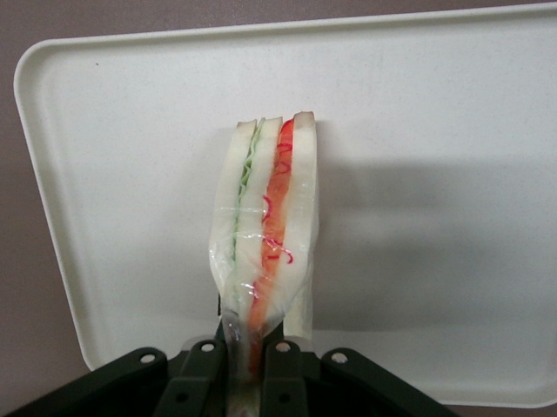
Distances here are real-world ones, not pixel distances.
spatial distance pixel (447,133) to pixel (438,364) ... 17.2 cm
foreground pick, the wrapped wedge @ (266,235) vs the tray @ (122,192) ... the wrapped wedge
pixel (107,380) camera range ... 9.8 cm
